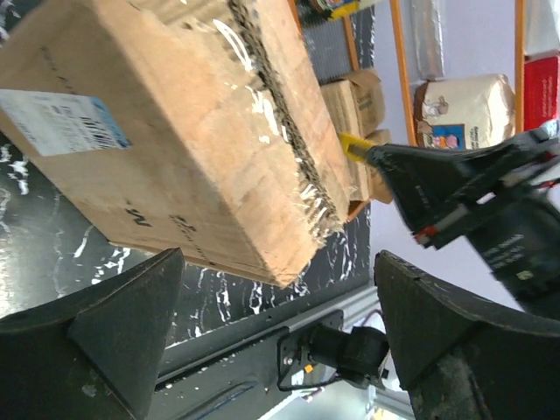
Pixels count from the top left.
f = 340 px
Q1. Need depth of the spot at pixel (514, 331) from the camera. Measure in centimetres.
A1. 6.3

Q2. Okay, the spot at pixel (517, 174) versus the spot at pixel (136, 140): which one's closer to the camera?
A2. spot at pixel (136, 140)

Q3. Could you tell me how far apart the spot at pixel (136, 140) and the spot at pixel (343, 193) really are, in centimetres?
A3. 13.1

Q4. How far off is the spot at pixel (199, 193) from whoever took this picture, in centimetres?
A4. 16.5

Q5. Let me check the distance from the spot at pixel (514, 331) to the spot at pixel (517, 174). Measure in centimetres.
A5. 17.4

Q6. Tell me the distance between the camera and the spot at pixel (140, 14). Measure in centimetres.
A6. 12.1

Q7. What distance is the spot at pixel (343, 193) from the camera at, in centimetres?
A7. 22.8

